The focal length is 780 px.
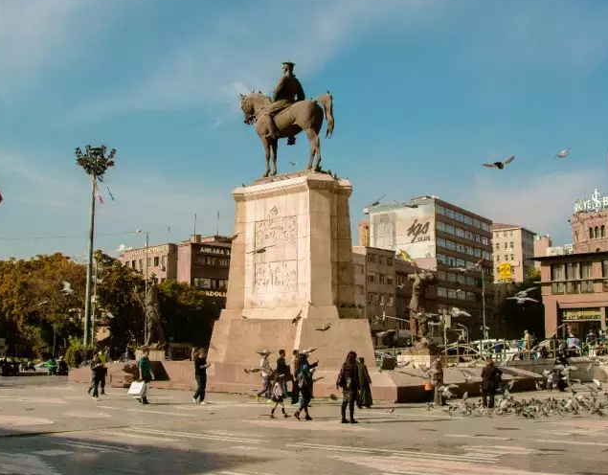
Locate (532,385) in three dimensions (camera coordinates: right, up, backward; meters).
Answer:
(9.43, -6.10, -32.44)

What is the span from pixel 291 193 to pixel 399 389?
7.80 metres

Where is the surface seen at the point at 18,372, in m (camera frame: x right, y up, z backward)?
(-20.77, -9.79, -57.61)

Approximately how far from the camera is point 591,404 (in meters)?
21.3

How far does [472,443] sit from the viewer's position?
14380mm

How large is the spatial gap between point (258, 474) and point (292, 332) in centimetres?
1536

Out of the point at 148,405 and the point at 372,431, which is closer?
the point at 372,431

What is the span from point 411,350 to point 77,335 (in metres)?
38.8

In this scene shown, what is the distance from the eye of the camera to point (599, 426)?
17.5 m

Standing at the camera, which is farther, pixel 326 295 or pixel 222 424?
pixel 326 295

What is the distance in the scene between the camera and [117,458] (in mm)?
12457

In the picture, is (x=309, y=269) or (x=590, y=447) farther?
(x=309, y=269)

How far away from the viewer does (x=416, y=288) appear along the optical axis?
145 ft

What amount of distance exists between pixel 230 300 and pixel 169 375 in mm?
4502

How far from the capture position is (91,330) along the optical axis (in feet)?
170

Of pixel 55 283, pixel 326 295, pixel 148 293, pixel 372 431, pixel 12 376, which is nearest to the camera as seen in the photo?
pixel 372 431

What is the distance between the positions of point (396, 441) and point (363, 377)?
6.13 m

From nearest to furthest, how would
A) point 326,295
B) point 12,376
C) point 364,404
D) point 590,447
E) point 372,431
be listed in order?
point 590,447 → point 372,431 → point 364,404 → point 326,295 → point 12,376

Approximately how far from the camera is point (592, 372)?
1785 inches

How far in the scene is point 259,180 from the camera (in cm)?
2914

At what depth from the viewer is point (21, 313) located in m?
69.5

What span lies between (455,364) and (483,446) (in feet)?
94.9

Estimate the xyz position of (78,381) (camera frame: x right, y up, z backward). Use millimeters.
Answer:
(-11416, -7279, -39982)
